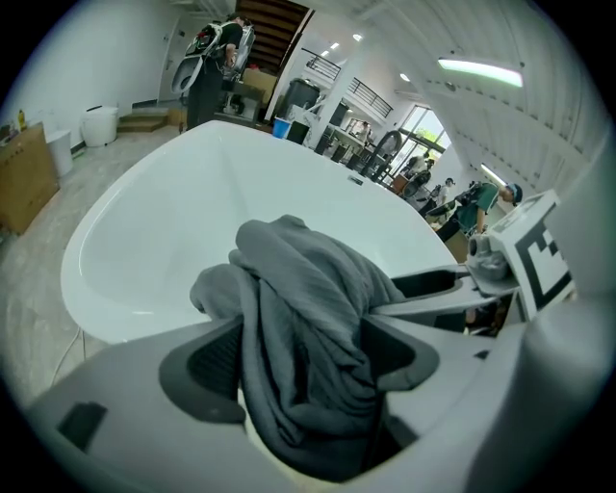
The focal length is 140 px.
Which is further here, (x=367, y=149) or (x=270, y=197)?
(x=367, y=149)

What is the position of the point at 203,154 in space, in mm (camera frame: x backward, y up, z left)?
(-345, 281, 313)

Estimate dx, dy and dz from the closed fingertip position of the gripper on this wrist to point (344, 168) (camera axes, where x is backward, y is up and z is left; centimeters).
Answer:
(-57.0, 45.2, -18.9)

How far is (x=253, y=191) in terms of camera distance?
2.043 feet

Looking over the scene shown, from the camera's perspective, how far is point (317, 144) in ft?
8.005

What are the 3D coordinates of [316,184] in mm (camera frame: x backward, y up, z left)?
(-699, 314, -52)

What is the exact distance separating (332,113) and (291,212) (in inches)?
98.39

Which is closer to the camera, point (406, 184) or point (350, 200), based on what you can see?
point (350, 200)

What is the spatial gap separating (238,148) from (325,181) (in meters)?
0.435

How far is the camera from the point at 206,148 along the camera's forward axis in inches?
14.04

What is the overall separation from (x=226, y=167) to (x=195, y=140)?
0.666ft

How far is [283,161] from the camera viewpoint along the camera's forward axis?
0.584 meters

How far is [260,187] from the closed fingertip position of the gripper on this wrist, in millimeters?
646

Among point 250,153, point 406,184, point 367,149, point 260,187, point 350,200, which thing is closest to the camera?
point 250,153

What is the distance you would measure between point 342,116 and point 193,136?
10.818ft

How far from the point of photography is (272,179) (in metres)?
0.622

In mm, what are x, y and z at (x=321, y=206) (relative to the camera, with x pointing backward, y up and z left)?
(-787, 222, -90)

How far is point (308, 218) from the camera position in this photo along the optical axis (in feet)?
2.676

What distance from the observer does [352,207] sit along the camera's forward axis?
836 millimetres

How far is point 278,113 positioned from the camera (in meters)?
2.102

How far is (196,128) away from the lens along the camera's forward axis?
30.9 centimetres

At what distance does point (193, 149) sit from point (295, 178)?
0.441m

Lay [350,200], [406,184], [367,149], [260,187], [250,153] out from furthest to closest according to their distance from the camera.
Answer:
[406,184] > [367,149] > [350,200] > [260,187] > [250,153]

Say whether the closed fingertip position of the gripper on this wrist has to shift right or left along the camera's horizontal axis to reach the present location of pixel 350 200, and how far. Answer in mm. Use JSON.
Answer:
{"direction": "right", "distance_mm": 257}

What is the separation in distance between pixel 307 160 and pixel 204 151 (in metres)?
0.428

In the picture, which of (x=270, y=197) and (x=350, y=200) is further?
(x=350, y=200)
